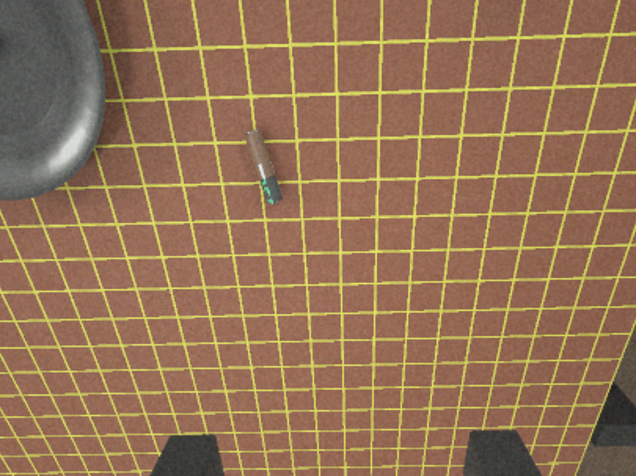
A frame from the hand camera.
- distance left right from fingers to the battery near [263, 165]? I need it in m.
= left 0.046
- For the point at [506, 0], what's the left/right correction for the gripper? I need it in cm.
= right 9.0
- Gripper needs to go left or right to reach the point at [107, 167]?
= left
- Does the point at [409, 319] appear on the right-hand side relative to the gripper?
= yep
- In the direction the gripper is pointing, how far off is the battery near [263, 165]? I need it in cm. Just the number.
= 19.8
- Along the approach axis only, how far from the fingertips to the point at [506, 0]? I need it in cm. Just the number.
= 20.8
